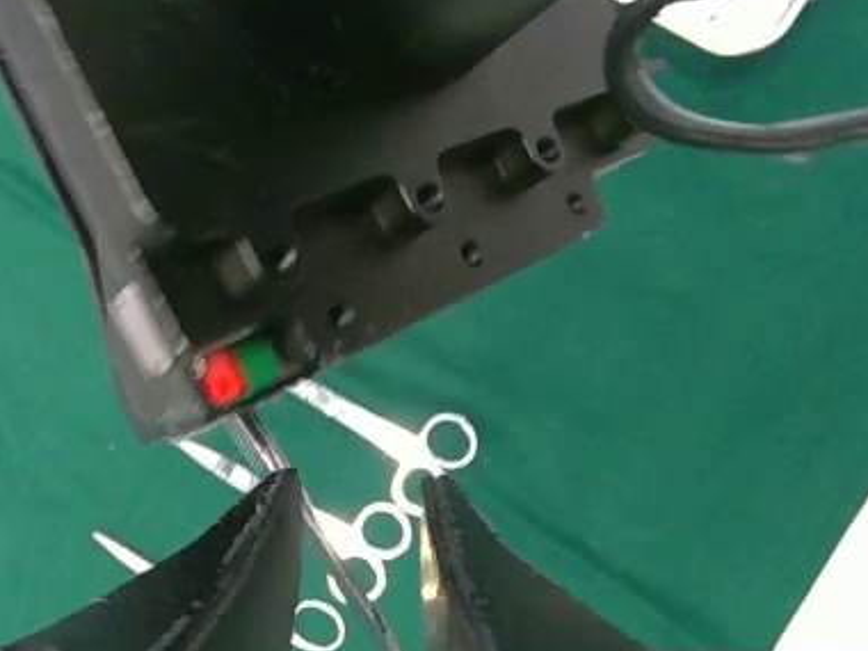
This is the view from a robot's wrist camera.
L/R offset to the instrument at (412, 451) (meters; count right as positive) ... +0.011
